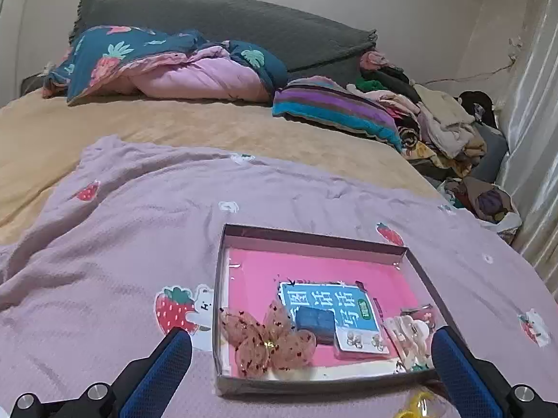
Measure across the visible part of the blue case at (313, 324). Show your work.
Physical span ≈ 4.5 cm
Opposite edges: (294, 320), (334, 329)
Span in the image = √((334 - 294)² + (329 - 320)²) = 41 px
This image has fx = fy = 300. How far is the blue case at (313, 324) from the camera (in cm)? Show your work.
Depth = focal length · physical span / span in the image = 300 · 4.5 / 41 = 32.9 cm
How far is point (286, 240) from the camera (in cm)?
42.4
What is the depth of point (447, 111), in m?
1.65
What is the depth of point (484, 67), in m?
1.70
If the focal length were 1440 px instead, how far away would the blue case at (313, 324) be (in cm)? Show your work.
Depth = focal length · physical span / span in the image = 1440 · 4.5 / 41 = 158.0 cm
